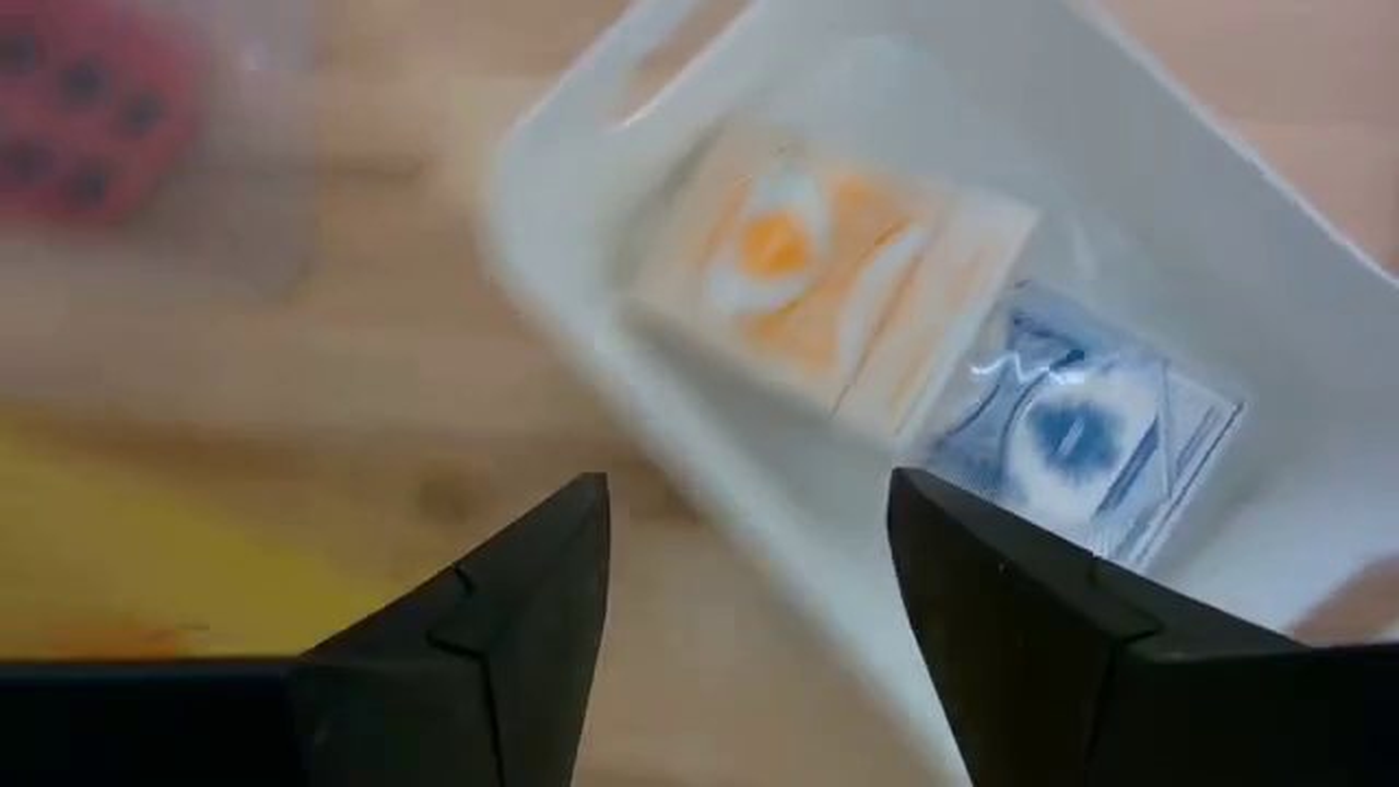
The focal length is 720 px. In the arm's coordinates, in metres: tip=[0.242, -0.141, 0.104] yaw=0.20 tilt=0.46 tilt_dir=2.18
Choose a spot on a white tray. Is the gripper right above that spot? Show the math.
White tray: at (654, 88)
Spot straight below the gripper: (799, 472)
Gap right in the image ≈ -0.031 m
Gap up in the image ≈ 0.095 m
Image right, in the arm's axes = (cos(yaw), sin(yaw)) = (cos(0.20), sin(0.20)) = (0.980, 0.199)
Image up, in the arm's axes = (-sin(yaw), cos(yaw)) = (-0.199, 0.980)
Move = gap right × image right + gap up × image up = -0.031 × (0.980, 0.199) + 0.095 × (-0.199, 0.980) = (-0.049, 0.087) m
Goal = tip + move = (0.242, -0.141) + (-0.049, 0.087) = (0.193, -0.054) m
Length of the move = √((-0.049)² + 0.087²) = 0.100 m
Lined up (within 0.02 m)? 0.100 ≥ 0.02, so no
